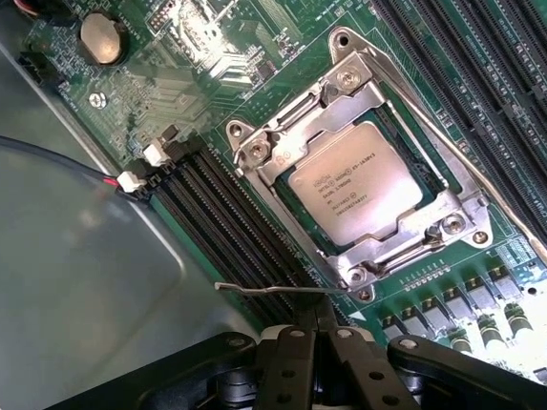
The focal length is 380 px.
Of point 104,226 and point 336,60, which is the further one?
point 104,226

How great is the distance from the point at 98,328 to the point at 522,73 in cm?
17.5

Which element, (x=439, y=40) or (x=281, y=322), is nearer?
(x=439, y=40)

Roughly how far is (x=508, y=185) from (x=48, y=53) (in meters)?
0.209

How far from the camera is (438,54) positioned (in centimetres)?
12.9

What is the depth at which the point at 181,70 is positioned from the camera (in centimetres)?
16.1

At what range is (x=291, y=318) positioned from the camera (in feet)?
0.621

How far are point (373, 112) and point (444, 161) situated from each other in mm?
33

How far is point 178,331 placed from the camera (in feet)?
0.551

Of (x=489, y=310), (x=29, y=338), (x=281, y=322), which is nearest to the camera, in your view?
(x=29, y=338)

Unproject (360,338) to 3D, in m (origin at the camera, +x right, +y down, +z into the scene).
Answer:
(0.024, 0.038, 0.105)

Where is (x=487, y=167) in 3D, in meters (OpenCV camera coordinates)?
(0.080, -0.014, 0.137)

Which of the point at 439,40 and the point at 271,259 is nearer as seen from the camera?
the point at 439,40

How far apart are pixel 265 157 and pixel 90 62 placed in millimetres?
90

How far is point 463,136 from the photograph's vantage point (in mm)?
137

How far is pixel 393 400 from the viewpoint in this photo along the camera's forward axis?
0.074 m

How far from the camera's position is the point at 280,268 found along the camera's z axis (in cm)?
18.1

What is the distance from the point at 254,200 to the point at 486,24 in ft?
0.364

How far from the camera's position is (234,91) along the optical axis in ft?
0.519

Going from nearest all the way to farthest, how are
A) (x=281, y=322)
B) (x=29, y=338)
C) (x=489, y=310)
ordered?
(x=29, y=338)
(x=489, y=310)
(x=281, y=322)

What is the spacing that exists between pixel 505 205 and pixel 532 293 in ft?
0.141

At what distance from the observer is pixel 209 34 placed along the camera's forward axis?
153 millimetres

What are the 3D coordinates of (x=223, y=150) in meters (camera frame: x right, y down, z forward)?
(-0.022, -0.025, 0.169)
